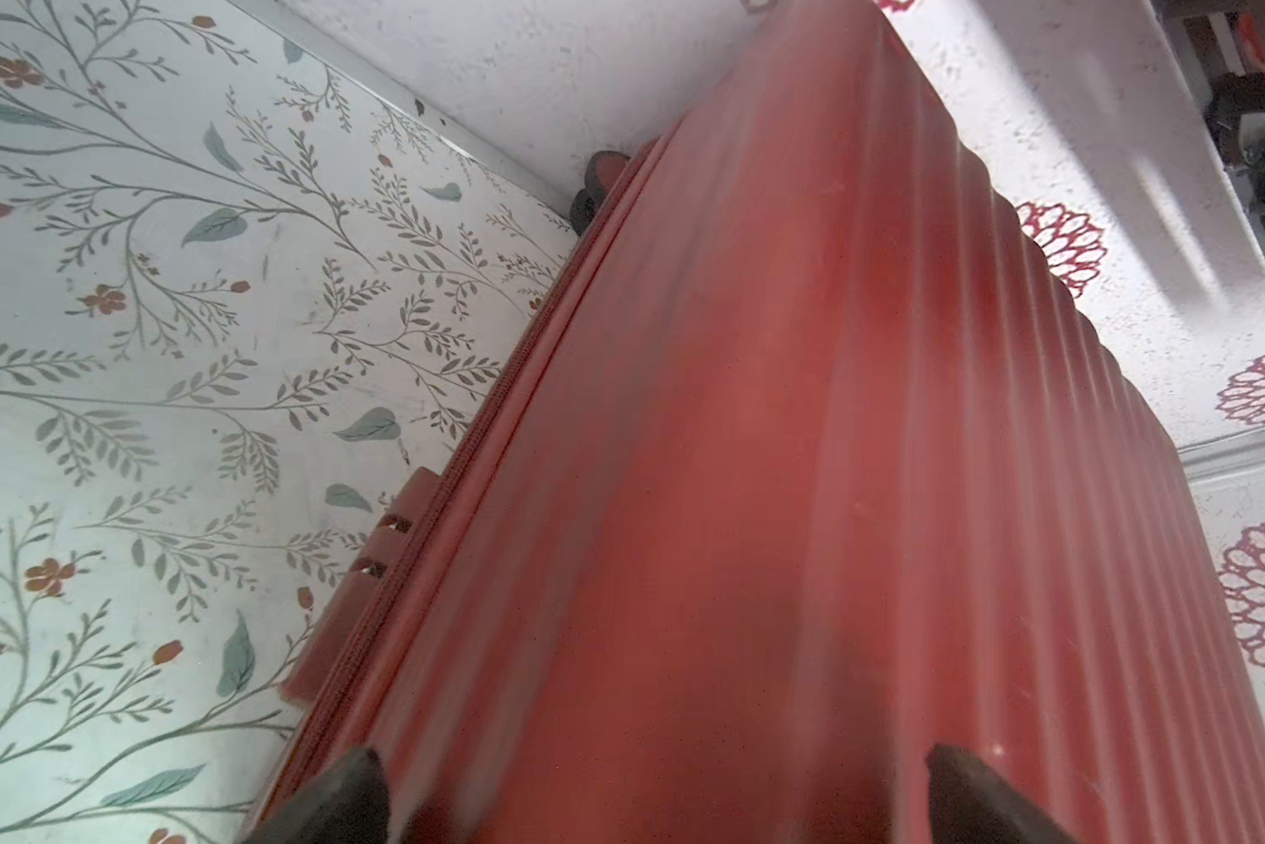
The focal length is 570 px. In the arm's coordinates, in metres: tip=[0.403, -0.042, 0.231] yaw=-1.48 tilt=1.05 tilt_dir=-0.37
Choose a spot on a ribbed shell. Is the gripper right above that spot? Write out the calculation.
Ribbed shell: at (778, 479)
Spot straight below the gripper: (674, 775)
Offset right in the image ≈ 0.023 m
Offset up in the image ≈ 0.053 m
Image right, in the arm's axes = (cos(yaw), sin(yaw)) = (cos(-1.48), sin(-1.48)) = (0.091, -0.996)
Image up, in the arm's axes = (-sin(yaw), cos(yaw)) = (0.996, 0.091)
Move = offset right × image right + offset up × image up = 0.023 × (0.091, -0.996) + 0.053 × (0.996, 0.091) = (0.055, -0.018) m
Goal = tip + move = (0.403, -0.042) + (0.055, -0.018) = (0.458, -0.060) m
Distance to move = √(0.055² + (-0.018)²) = 0.058 m
Lined up (within 0.02 m)? 0.058 ≥ 0.02, so no
